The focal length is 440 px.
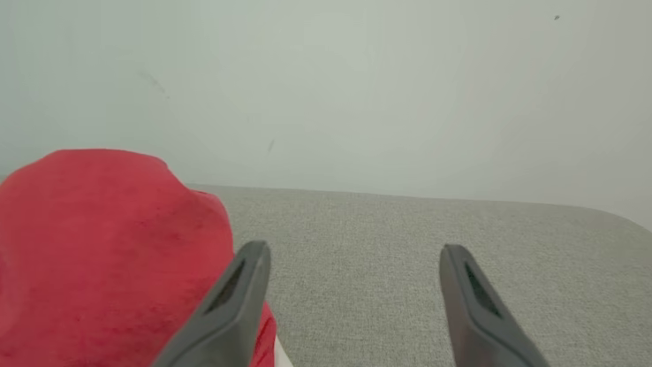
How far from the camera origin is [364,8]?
22.90 inches

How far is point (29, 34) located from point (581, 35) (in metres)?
0.743

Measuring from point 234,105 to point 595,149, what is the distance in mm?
526

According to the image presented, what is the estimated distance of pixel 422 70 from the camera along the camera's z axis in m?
0.599

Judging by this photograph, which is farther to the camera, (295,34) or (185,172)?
(185,172)

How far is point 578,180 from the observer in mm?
626

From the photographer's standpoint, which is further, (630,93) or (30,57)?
(30,57)

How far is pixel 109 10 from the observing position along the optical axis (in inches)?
24.13

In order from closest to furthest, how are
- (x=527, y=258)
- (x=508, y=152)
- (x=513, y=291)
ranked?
1. (x=513, y=291)
2. (x=527, y=258)
3. (x=508, y=152)

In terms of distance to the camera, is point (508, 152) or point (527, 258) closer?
point (527, 258)

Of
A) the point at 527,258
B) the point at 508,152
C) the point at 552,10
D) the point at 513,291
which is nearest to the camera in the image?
the point at 513,291

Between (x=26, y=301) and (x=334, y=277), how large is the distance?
19.1cm

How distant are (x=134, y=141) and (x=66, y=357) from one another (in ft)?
1.882

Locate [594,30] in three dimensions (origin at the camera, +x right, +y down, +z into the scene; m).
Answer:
(0.353, -0.202, 0.560)

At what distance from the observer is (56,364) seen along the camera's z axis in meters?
0.140

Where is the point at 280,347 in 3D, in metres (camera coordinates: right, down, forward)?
(-0.025, 0.089, 0.232)

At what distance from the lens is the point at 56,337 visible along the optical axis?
143mm

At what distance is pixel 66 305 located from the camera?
149 millimetres

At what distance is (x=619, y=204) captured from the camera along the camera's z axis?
0.632 meters

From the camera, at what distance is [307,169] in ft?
2.169

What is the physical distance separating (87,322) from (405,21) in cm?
53.8

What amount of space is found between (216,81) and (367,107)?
0.701ft

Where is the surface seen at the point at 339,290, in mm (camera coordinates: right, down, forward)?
(9, 73, 290)
